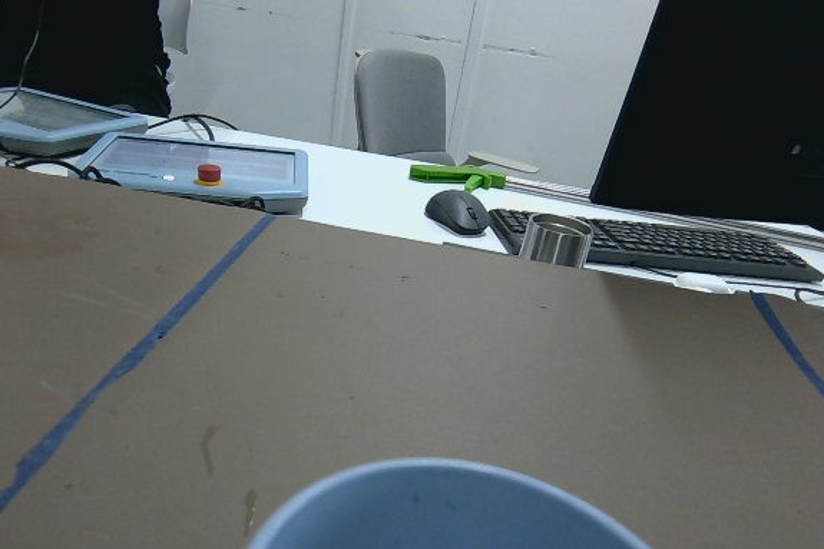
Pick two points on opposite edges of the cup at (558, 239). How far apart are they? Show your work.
Physical size ≈ 5.6 cm
Opposite edges: (524, 233), (589, 246)
Size in pixels = sqrt((589 - 524)^2 + (246 - 233)^2) = 66 px
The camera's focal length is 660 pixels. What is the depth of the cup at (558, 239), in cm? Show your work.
Distance from the camera = focal length * physical size / size in pixels = 660 * 5.6 / 66 = 56.0 cm
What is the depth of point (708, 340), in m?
0.459
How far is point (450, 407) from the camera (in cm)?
34.5
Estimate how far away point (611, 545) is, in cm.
18.3
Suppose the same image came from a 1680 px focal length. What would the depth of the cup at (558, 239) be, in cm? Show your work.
Distance from the camera = focal length * physical size / size in pixels = 1680 * 5.6 / 66 = 142.5 cm
